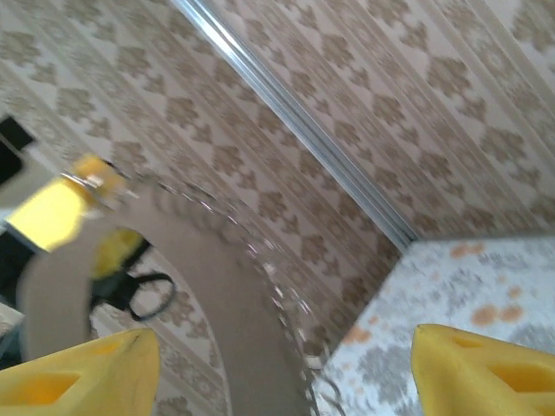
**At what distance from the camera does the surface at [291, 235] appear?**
83.8 cm

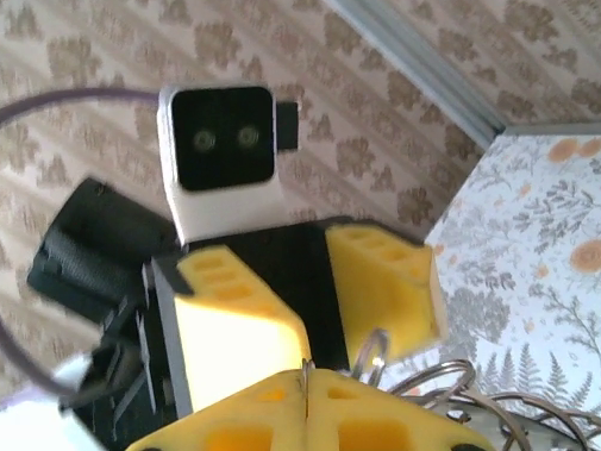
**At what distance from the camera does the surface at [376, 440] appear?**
7.3 cm

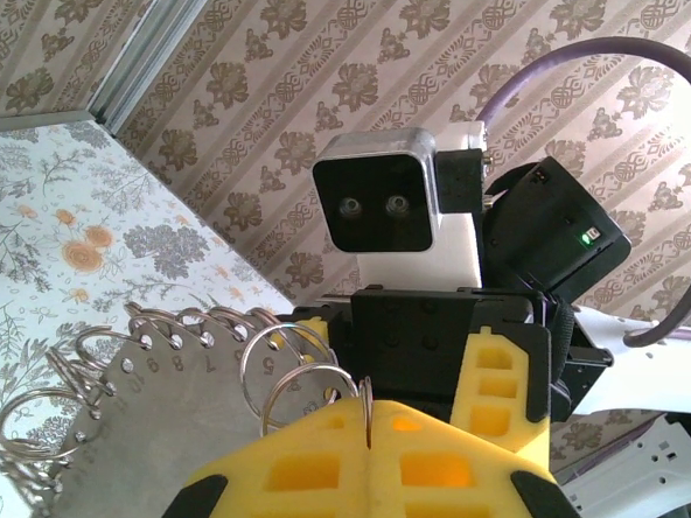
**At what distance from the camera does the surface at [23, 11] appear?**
47.2 cm

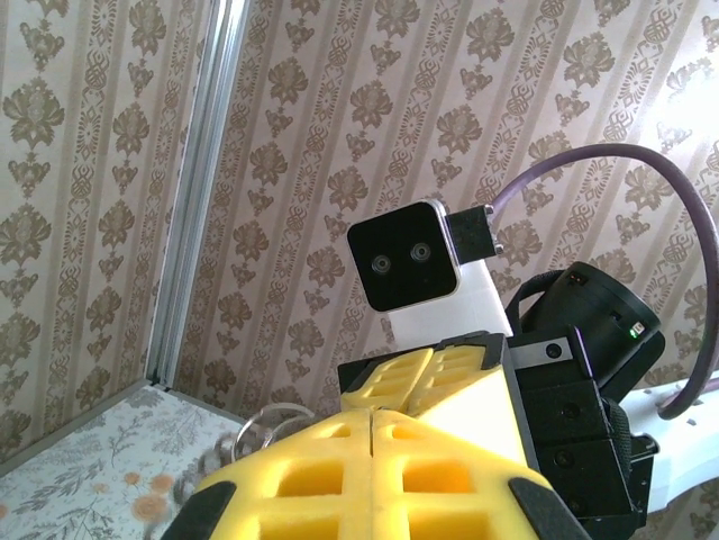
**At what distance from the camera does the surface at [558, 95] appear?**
62.1 cm

